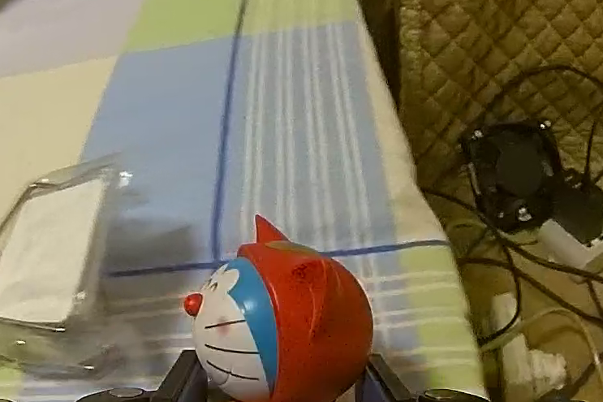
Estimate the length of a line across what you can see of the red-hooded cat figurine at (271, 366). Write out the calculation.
Physical size ~ 3.5 cm
Endpoints: (209, 380), (371, 344)
Size in pixels = sqrt((371 - 209)**2 + (380 - 344)**2) = 166 px
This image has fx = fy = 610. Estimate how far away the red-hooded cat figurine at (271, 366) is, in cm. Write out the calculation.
Depth = focal length * physical size / size in pixels = 610 * 3.5 / 166 = 12.9 cm
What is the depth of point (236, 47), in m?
0.348
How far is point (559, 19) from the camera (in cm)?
56.4
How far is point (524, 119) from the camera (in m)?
0.647
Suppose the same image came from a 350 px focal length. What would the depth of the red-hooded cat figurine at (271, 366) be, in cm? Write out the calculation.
Depth = focal length * physical size / size in pixels = 350 * 3.5 / 166 = 7.4 cm
